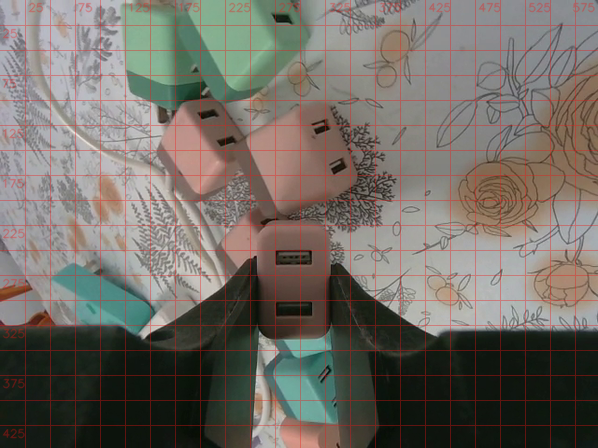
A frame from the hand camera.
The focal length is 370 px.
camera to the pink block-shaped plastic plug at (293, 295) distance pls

Approximately 126 mm

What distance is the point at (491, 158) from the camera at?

Approximately 131 mm

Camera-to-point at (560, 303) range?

Approximately 136 mm

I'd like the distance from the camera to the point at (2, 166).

Approximately 543 mm

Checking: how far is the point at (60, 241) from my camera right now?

Approximately 512 mm

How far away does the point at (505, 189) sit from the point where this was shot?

Approximately 132 mm

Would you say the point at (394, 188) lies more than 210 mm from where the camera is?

No

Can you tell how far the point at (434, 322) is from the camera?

Approximately 175 mm

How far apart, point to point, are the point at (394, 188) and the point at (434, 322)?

Approximately 69 mm

